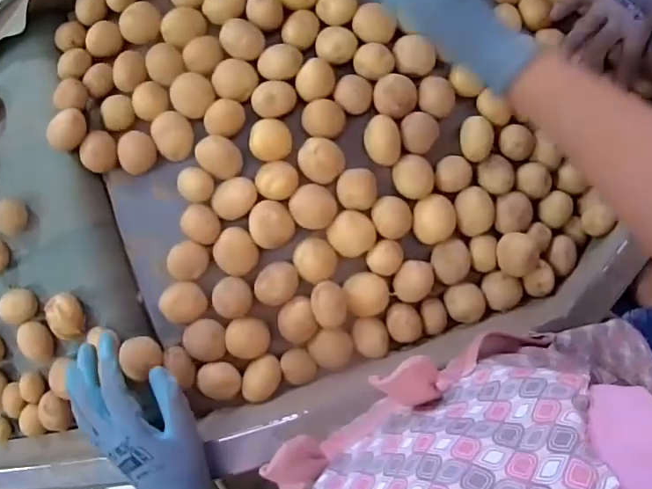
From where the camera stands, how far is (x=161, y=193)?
1.845ft

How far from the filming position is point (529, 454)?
9.37 inches

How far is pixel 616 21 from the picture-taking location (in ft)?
1.568

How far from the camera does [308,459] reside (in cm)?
34.6

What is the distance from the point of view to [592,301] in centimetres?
47.8

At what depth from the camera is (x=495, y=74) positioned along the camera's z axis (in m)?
0.335

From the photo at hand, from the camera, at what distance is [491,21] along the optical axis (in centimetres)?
33.6

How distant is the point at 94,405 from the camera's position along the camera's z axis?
1.401 ft
